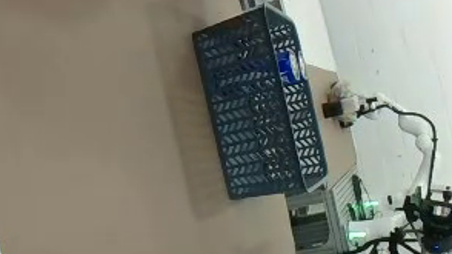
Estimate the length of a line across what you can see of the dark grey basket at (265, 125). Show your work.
Actual size ~ 27.0 cm
Edge pixels: (240, 15), (281, 192)
Size in pixels = sqrt((281 - 240)**2 + (192 - 15)**2) = 182 px
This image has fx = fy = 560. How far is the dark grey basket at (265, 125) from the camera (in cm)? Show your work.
Depth = focal length * actual size / size in pixels = 560 * 27.0 / 182 = 83.1 cm
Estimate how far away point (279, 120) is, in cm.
79.9
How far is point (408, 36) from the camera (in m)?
4.295
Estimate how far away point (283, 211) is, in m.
1.139
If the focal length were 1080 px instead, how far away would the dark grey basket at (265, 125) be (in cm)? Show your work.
Depth = focal length * actual size / size in pixels = 1080 * 27.0 / 182 = 160.2 cm
